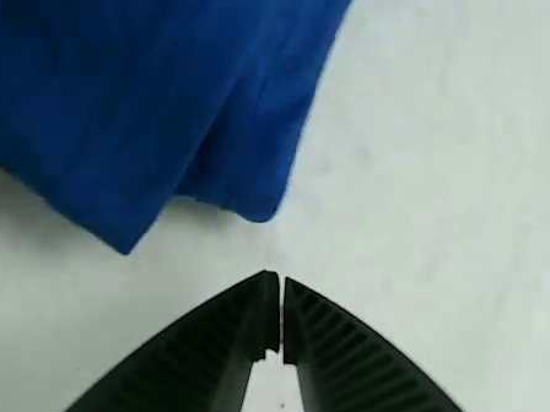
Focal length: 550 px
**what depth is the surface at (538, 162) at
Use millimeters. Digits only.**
157

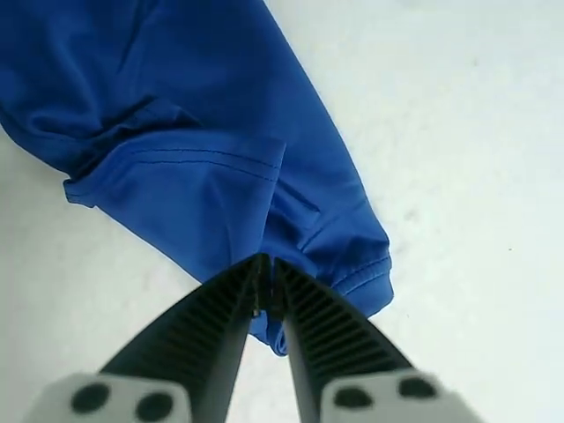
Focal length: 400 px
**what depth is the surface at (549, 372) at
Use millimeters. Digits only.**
283

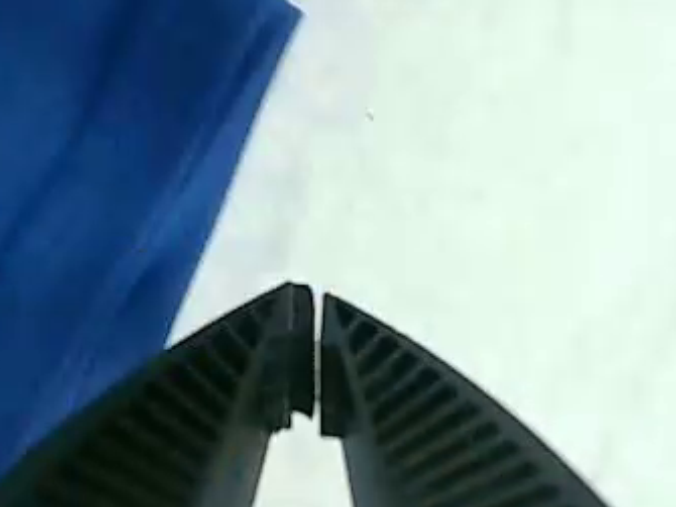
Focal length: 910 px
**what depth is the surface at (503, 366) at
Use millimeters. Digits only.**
193

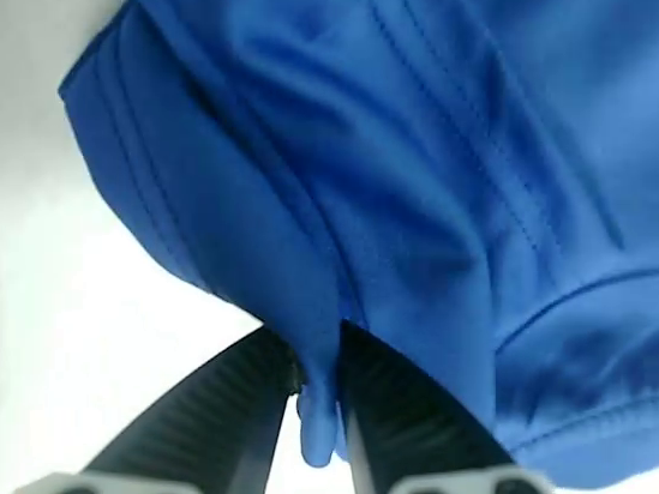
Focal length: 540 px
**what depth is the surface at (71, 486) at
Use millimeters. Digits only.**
75

